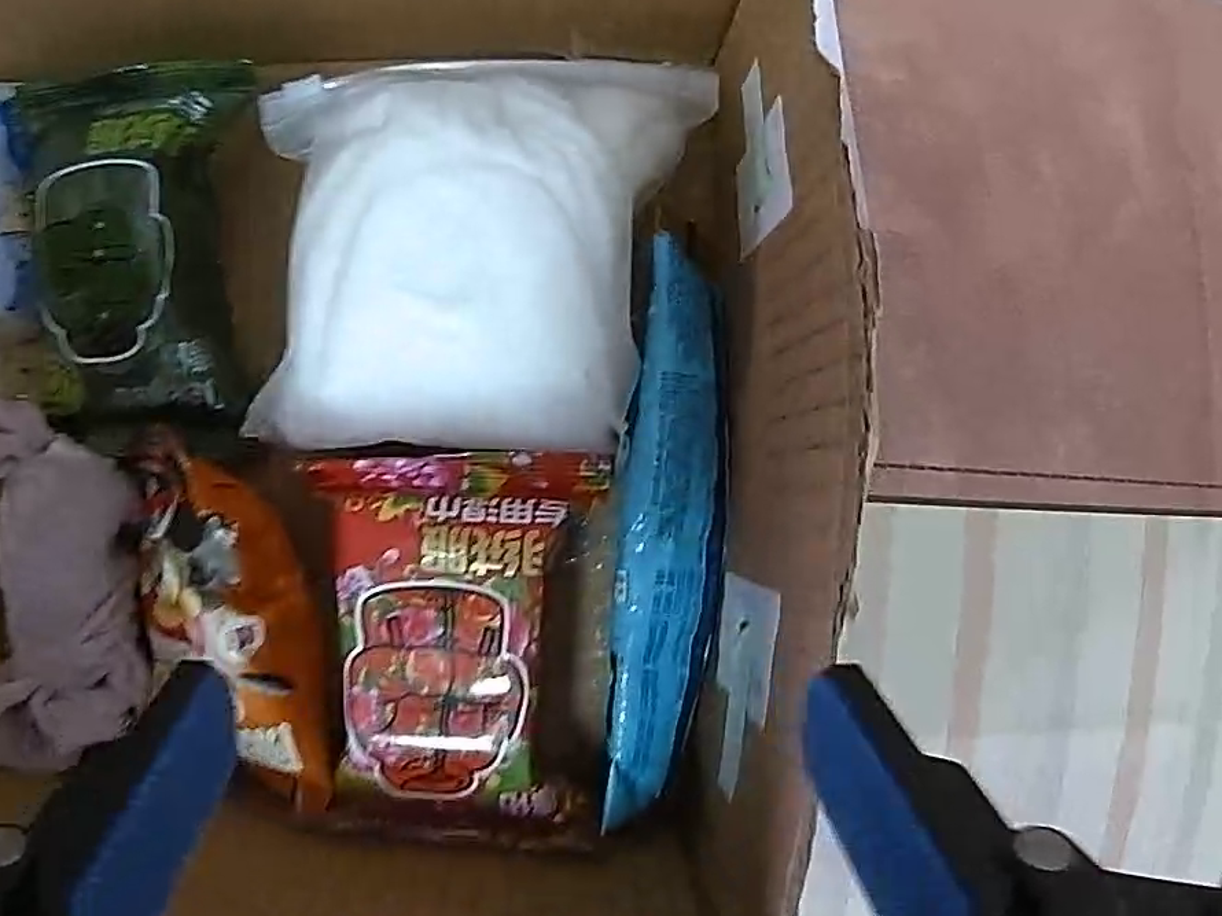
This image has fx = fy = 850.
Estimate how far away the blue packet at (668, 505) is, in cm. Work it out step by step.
Actual span: about 14.3 cm
Opposite edges: (657, 802), (679, 240)
Apparent span = sqrt((679 - 657)^2 + (802 - 240)^2) = 562 px
Distance from the camera = focal length * actual span / apparent span = 850 * 14.3 / 562 = 21.6 cm
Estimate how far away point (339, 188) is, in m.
0.194
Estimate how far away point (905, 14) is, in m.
0.246
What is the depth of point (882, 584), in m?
0.234
